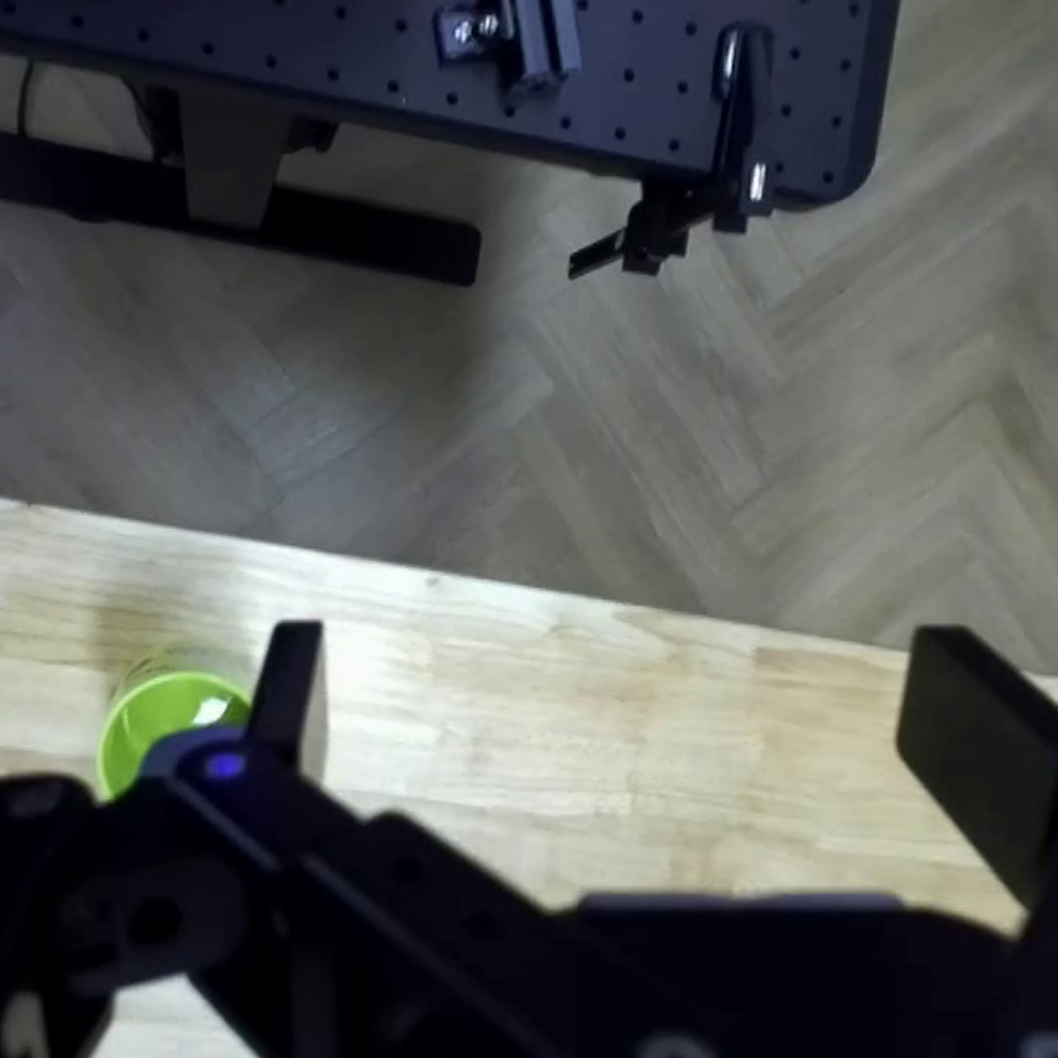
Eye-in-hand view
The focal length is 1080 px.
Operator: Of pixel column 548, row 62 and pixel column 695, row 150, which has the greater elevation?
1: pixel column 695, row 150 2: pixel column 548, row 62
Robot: 2
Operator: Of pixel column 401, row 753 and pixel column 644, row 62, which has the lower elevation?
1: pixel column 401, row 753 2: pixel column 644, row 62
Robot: 1
